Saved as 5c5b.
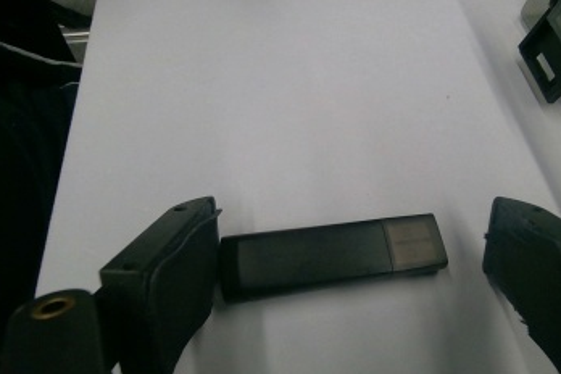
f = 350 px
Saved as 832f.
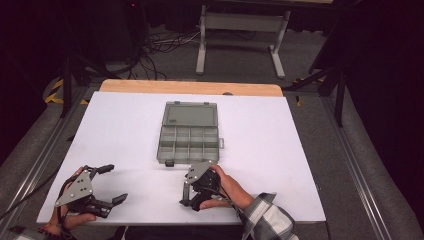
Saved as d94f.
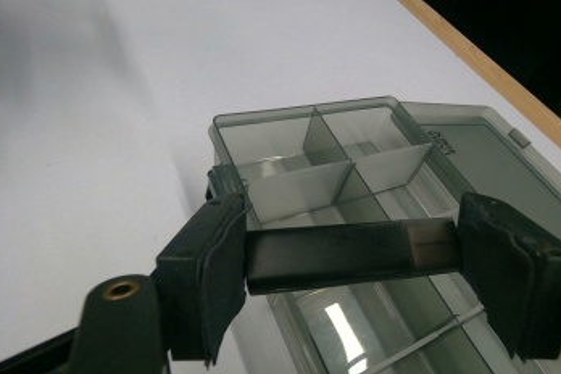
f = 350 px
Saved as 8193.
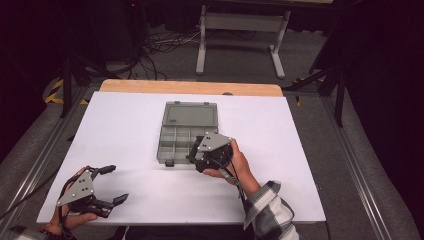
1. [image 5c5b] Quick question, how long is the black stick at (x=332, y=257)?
60 mm, roughly.
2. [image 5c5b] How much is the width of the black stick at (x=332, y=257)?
About 16 mm, judging by the image.
